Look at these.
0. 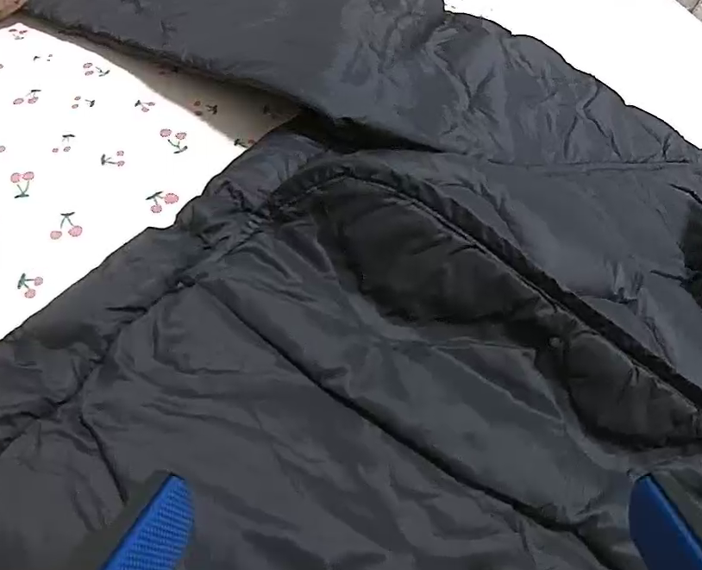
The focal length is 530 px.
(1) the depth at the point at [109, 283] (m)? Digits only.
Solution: 0.168
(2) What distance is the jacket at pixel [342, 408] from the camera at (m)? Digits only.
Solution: 0.158
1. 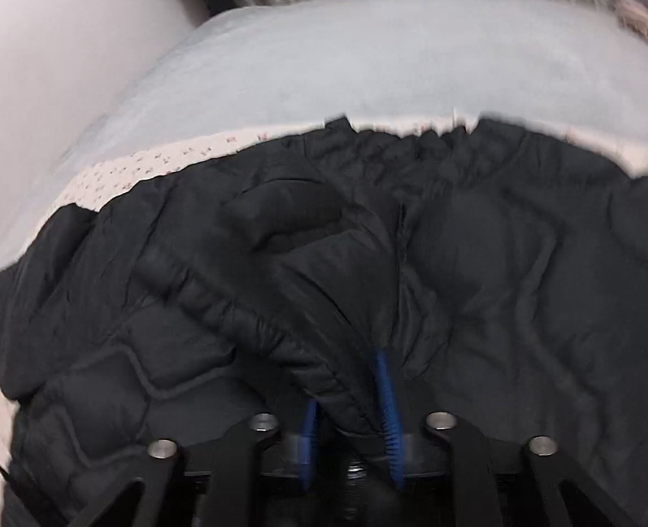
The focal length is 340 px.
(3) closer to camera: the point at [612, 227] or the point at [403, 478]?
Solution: point at [403, 478]
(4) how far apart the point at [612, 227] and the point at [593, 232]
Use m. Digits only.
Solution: 0.017
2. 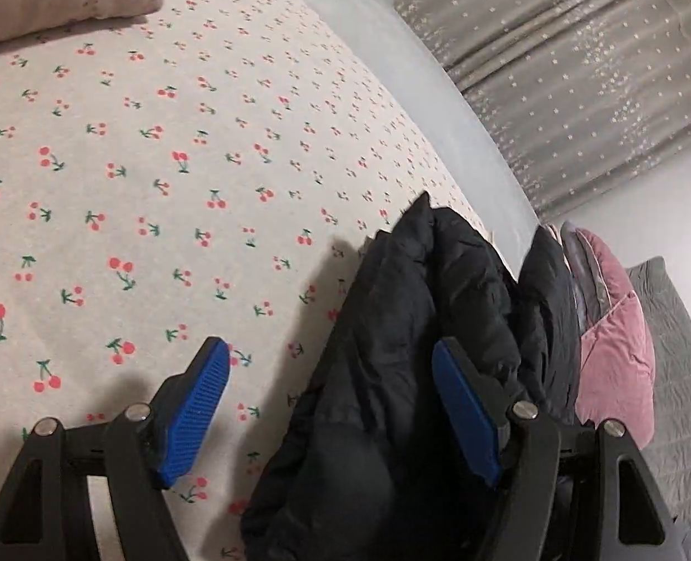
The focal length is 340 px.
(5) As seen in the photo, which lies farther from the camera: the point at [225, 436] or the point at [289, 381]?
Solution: point at [289, 381]
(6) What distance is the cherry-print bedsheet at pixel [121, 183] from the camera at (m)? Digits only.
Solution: 0.158
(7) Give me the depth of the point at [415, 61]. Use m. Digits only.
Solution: 0.788
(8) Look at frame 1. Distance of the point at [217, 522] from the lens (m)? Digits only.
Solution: 0.045
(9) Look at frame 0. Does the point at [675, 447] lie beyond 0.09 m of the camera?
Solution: Yes.
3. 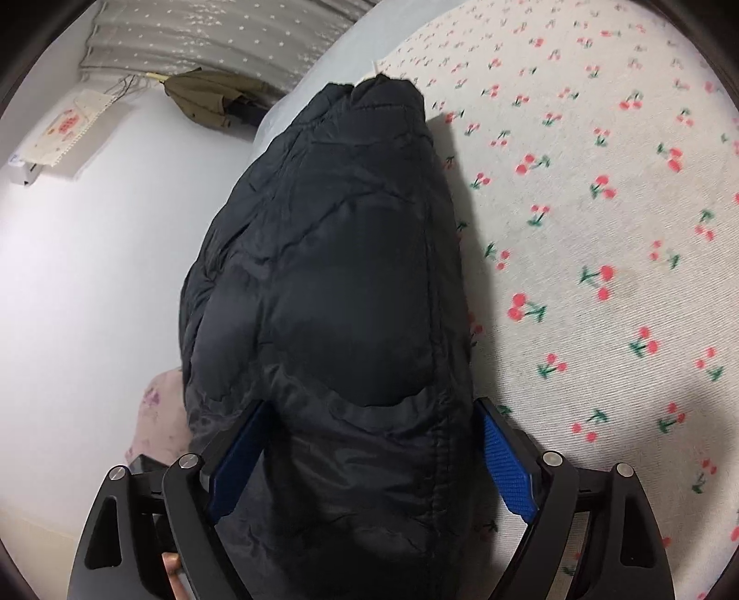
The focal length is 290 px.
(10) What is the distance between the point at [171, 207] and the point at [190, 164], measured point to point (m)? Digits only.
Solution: 0.374
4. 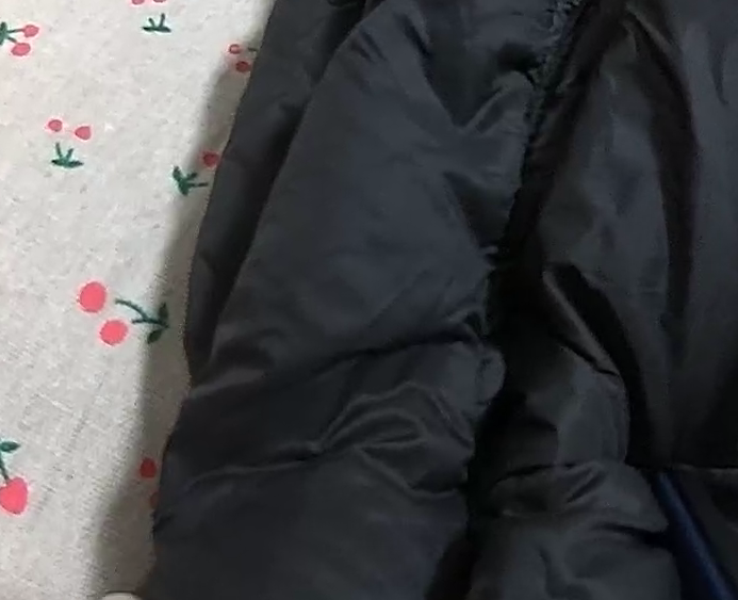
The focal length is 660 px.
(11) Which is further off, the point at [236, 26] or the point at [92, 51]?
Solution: point at [236, 26]
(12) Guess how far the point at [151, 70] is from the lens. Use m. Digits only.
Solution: 0.136
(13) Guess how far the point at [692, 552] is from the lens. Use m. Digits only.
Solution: 0.080
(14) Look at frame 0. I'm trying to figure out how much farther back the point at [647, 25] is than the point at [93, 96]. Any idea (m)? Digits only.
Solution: 0.410
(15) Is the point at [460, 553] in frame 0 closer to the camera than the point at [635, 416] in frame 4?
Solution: No.
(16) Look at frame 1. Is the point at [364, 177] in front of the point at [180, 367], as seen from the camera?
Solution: No.
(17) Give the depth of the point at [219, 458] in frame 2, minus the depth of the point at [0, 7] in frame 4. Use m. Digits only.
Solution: 0.029
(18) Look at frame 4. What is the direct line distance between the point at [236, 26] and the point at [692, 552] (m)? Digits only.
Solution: 0.149
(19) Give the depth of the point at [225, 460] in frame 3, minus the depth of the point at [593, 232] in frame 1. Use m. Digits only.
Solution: -0.062
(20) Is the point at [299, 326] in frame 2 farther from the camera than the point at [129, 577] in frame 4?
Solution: Yes.
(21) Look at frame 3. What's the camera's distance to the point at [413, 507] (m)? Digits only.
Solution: 0.094
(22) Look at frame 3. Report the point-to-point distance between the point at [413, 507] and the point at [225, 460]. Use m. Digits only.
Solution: 0.071
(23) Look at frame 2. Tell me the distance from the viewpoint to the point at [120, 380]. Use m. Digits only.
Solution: 0.130
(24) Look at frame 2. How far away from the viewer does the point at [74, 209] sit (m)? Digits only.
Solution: 0.132
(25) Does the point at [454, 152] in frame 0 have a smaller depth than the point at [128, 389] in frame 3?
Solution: Yes.
